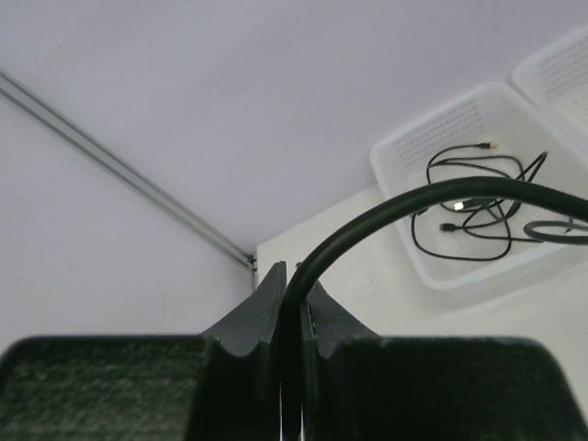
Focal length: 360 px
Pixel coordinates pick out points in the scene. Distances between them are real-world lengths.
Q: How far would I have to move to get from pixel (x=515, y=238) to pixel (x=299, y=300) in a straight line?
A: Just about 583mm.
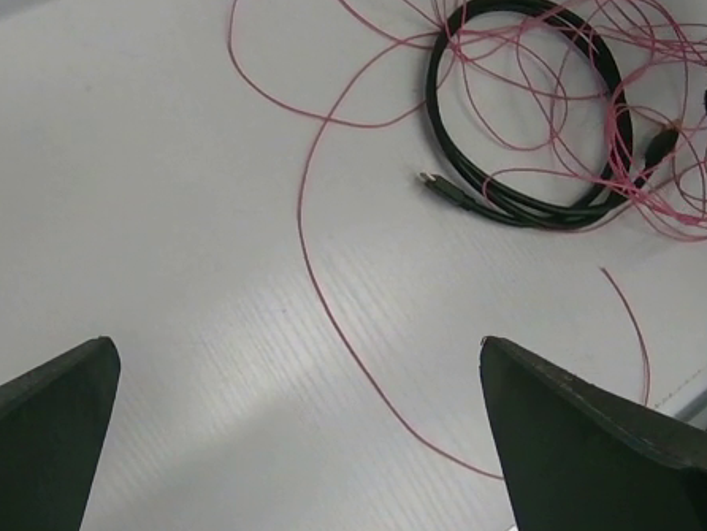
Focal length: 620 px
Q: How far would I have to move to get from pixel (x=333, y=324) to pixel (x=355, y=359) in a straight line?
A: Just about 21mm.
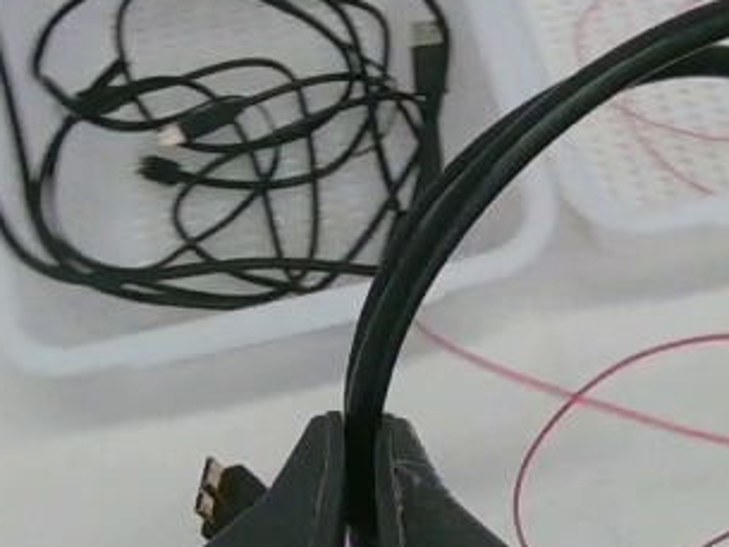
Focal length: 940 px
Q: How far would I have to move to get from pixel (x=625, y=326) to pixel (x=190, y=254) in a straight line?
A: Just about 246mm.
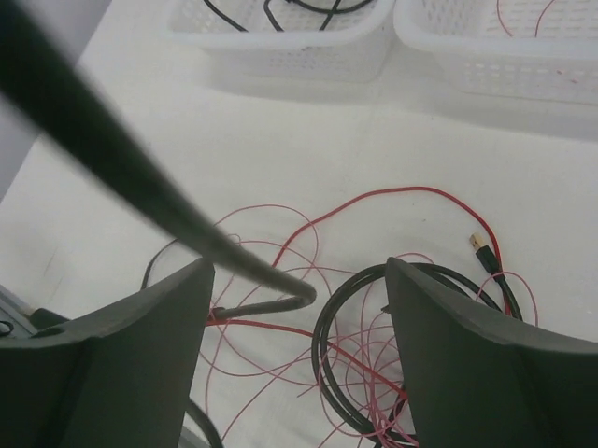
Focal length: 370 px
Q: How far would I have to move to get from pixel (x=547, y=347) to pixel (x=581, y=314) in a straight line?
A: Just about 249mm.
